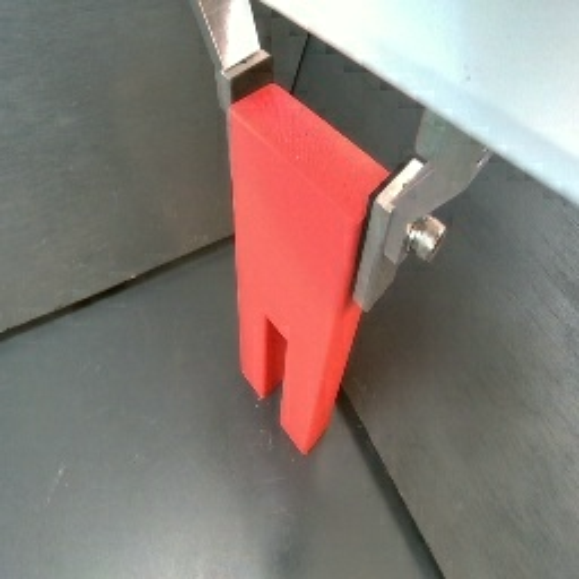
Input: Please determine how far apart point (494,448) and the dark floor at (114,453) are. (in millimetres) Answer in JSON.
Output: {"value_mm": 218}
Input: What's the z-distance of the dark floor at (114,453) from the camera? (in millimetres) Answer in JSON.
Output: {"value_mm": 217}
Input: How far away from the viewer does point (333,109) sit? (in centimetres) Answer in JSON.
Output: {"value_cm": 27.6}
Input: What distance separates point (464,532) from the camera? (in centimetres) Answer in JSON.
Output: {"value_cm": 18.5}
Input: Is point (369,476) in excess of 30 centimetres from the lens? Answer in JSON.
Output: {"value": false}
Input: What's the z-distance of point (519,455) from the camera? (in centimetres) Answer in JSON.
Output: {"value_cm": 17.7}
